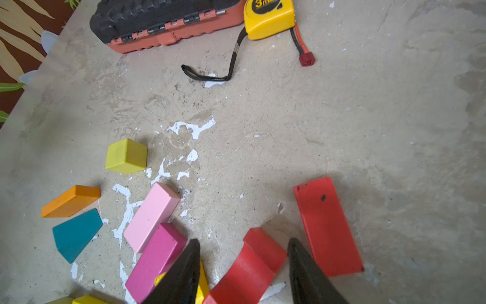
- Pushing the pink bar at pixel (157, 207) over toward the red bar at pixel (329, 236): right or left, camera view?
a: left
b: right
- b
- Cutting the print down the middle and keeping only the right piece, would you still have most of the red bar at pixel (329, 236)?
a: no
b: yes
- b
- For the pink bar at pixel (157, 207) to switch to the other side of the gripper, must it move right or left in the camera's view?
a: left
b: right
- b
